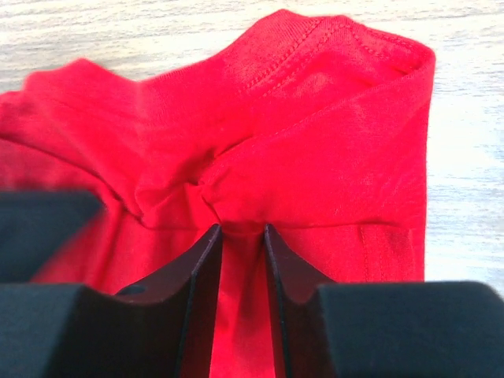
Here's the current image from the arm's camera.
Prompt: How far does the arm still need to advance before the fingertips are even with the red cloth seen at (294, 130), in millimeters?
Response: 26

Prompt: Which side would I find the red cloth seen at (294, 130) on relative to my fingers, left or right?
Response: right

